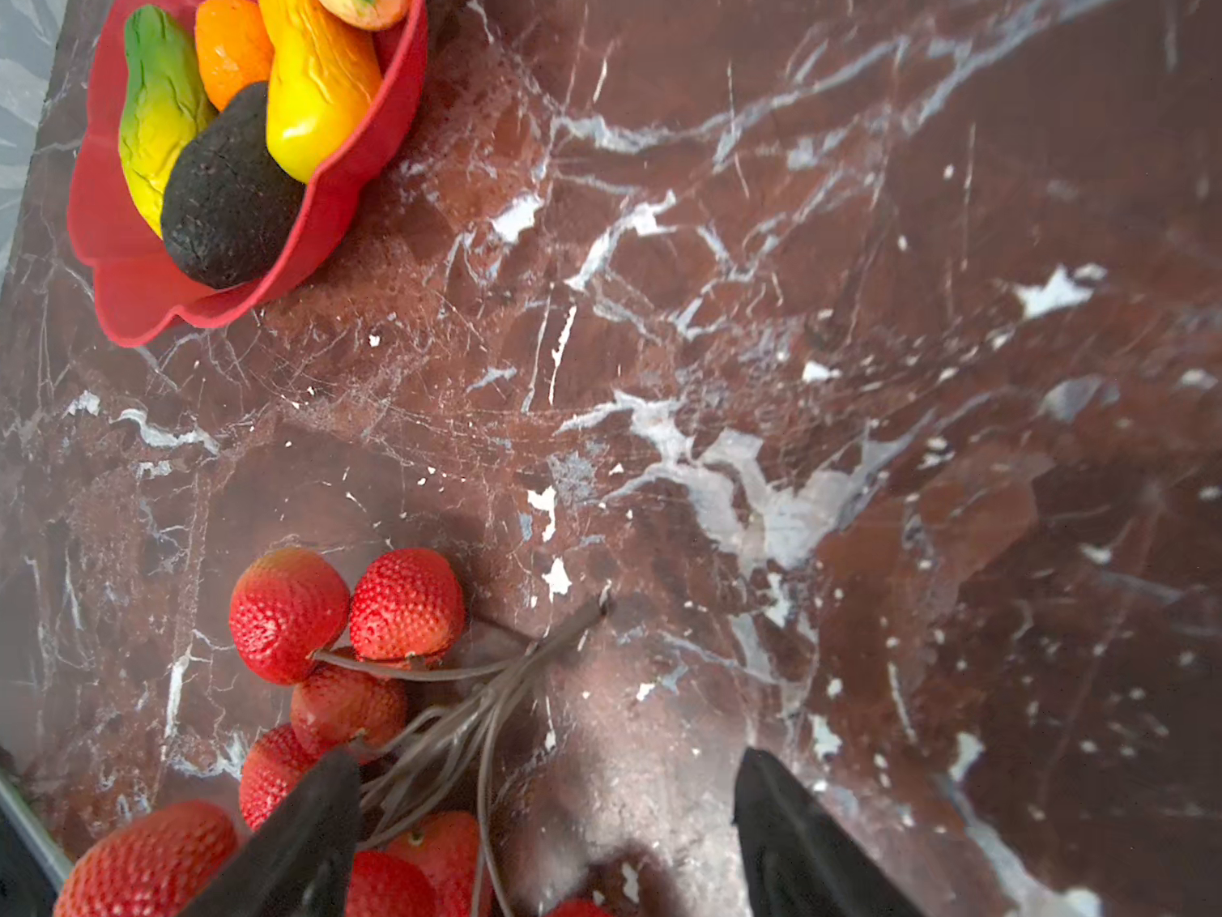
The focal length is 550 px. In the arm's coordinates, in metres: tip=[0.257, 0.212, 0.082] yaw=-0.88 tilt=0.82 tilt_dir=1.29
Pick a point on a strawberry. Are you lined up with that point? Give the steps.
Strawberry: pixel (288, 597)
Spot straight below the gripper: (669, 692)
Offset right in the picture: about -0.100 m
Offset up in the picture: about 0.025 m
Picture right, in the arm's axes = (cos(yaw), sin(yaw)) = (cos(-0.88), sin(-0.88)) = (0.637, -0.771)
Picture up, in the arm's axes = (-sin(yaw), cos(yaw)) = (0.771, 0.637)
Move = offset right * picture right + offset up * picture up = -0.100 * (0.637, -0.771) + 0.025 * (0.771, 0.637) = (-0.044, 0.093) m
New position = tip + move = (0.257, 0.212) + (-0.044, 0.093) = (0.213, 0.305) m
Length of the move = sqrt((-0.044)^2 + 0.093^2) = 0.103 m
Lined up (within 0.02 m)? 0.103 >= 0.02, so no
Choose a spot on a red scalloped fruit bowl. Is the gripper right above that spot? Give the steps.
Red scalloped fruit bowl: pixel (148, 293)
Spot straight below the gripper: (669, 692)
Offset right in the picture: about -0.233 m
Offset up in the picture: about 0.156 m
Picture right, in the arm's axes = (cos(yaw), sin(yaw)) = (cos(-0.88), sin(-0.88)) = (0.637, -0.771)
Picture up, in the arm's axes = (-sin(yaw), cos(yaw)) = (0.771, 0.637)
Move = offset right * picture right + offset up * picture up = -0.233 * (0.637, -0.771) + 0.156 * (0.771, 0.637) = (-0.028, 0.279) m
New position = tip + move = (0.257, 0.212) + (-0.028, 0.279) = (0.229, 0.491) m
Length of the move = sqrt((-0.028)^2 + 0.279^2) = 0.280 m
Lined up (within 0.02 m)? 0.280 >= 0.02, so no
